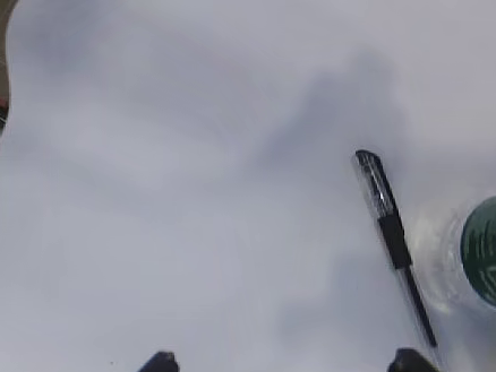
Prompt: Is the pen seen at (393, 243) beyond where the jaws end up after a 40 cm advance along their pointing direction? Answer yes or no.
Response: No

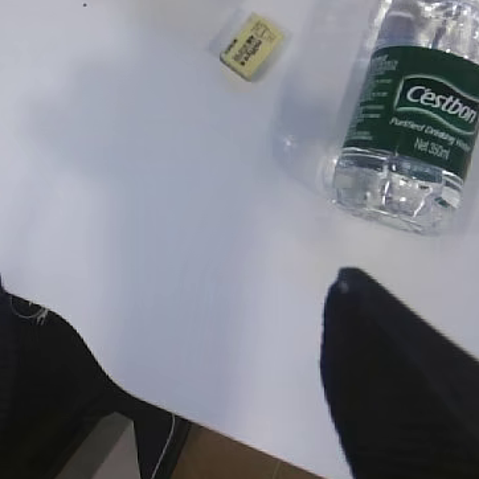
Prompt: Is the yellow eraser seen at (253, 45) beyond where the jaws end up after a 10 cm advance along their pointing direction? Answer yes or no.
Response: Yes

